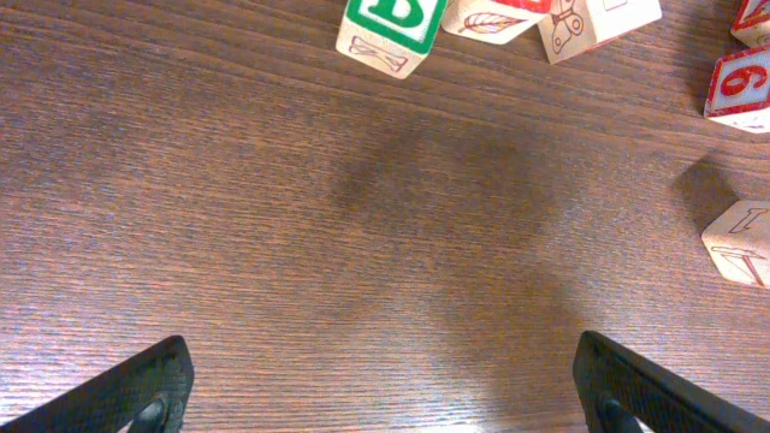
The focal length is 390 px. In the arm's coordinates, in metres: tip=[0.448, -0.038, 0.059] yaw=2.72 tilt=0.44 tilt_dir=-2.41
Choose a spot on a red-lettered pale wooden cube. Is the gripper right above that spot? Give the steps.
Red-lettered pale wooden cube: pixel (739, 92)
Where the gripper would land: (353, 290)
Gap right in the picture ≈ 0.172 m
Gap up in the picture ≈ 0.087 m
Picture right, in the arm's axes = (cos(yaw), sin(yaw)) = (cos(2.72), sin(2.72)) = (-0.912, 0.409)
Picture up, in the arm's axes = (-sin(yaw), cos(yaw)) = (-0.409, -0.912)
Move = gap right × picture right + gap up × picture up = 0.172 × (-0.912, 0.409) + 0.087 × (-0.409, -0.912) = (-0.192, -0.009) m
New position = tip + move = (0.448, -0.038) + (-0.192, -0.009) = (0.256, -0.047) m
Length of the move = √((-0.192)² + (-0.009)²) = 0.192 m
Lined up (within 0.02 m)? 0.192 ≥ 0.02, so no
